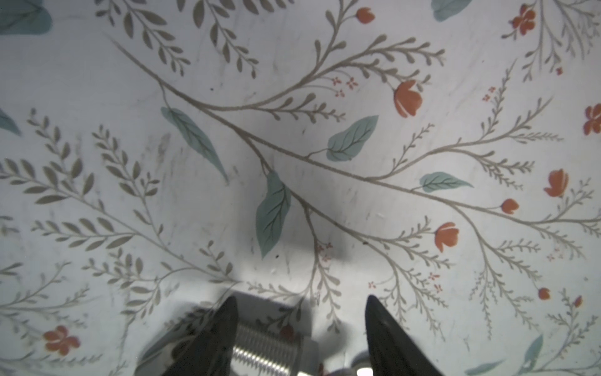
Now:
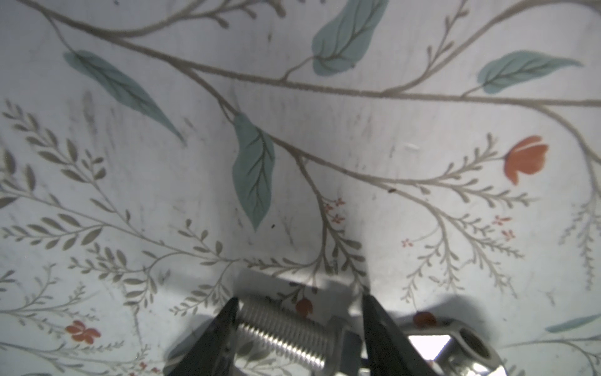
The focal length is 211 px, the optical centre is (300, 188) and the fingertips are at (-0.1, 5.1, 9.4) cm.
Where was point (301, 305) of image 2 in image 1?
[285, 331]
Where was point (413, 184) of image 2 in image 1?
[379, 241]
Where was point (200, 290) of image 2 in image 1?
[200, 306]
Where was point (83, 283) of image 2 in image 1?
[88, 286]
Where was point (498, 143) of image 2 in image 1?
[431, 222]
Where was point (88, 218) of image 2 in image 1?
[124, 225]
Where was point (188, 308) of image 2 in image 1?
[183, 324]
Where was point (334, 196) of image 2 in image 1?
[326, 240]
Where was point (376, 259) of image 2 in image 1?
[349, 295]
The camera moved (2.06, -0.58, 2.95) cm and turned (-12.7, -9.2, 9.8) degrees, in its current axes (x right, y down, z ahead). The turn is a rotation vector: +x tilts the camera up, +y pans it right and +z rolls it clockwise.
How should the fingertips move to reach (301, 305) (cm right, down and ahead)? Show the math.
Same point in image 1: (285, 331)
Lens distortion: small
Corrected for the turn = (285, 331) rotated by (12.7, 9.2, -9.8) degrees = (337, 270)
Disparity in x = 337 - 301 = 36 px
Pixels from centre = 337 - 300 = 37 px
Depth = (focal length * move right - pixels from centre * move ahead) / disparity = (211 * 2.06 - 37 * 2.95) / 36 = (434.66 - 109.15) / 36 = 325.51 / 36 = 9.0 cm
Right of the camera ≈ 0.1 cm
Down from the camera ≈ 4.7 cm
Offset = (right, down, depth) - fingertips = (0.1, 4.7, 9.0) - (-0.1, 5.1, 9.4) = (0.2, -0.4, -0.4) cm
Would closing now pinch that exact spot? yes
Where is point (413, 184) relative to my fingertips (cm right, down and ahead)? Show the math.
Same point in image 1: (379, 241)
Lens distortion: small
Corrected for the turn = (379, 241) rotated by (12.7, 9.2, -9.8) degrees = (422, 178)
Disparity in x = 422 - 413 = 9 px, too small to triangulate
Depth ≈ 7.9 cm
Right of the camera = (x - centre x) * depth / focal length = (413 - 300) * 7.9 / 211 = 4.2 cm
Down from the camera = (y - centre y) * depth / focal length = (184 - 188) * 7.9 / 211 = -0.1 cm
Offset = (right, down, depth) - fingertips = (4.2, -0.1, 7.9) - (-0.1, 5.1, 9.4) = (4.3, -5.2, -1.5) cm
Would closing now pinch that exact spot? no
